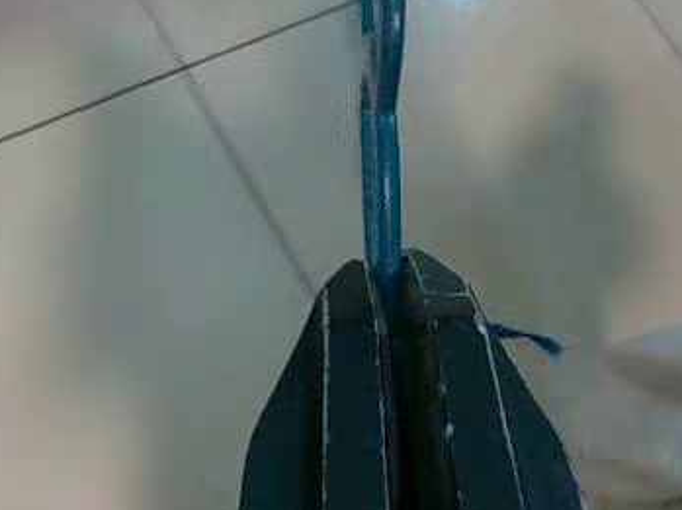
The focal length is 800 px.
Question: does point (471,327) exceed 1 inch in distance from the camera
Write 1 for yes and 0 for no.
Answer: 1

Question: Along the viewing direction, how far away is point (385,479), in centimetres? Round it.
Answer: 7 centimetres or so.

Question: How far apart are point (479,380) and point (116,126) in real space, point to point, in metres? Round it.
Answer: It comes to 0.74 metres.

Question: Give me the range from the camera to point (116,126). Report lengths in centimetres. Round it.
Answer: 77 centimetres, roughly.

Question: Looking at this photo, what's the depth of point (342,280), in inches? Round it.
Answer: Around 4 inches.

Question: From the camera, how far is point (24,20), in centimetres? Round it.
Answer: 79 centimetres or so.

